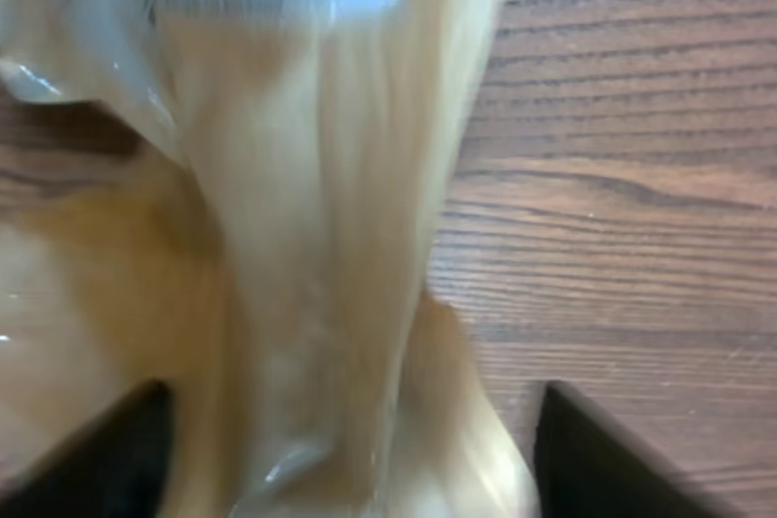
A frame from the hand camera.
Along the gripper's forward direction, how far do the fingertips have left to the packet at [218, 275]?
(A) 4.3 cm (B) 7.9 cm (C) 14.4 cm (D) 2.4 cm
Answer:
(B)
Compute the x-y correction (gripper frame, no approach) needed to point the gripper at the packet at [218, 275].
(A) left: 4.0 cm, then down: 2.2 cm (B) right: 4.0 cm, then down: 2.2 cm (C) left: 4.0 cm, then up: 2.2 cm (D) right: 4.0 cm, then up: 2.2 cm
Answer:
(A)
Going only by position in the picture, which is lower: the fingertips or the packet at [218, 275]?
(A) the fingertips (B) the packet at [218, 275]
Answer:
(A)
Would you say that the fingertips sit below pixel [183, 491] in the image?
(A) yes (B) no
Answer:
(B)
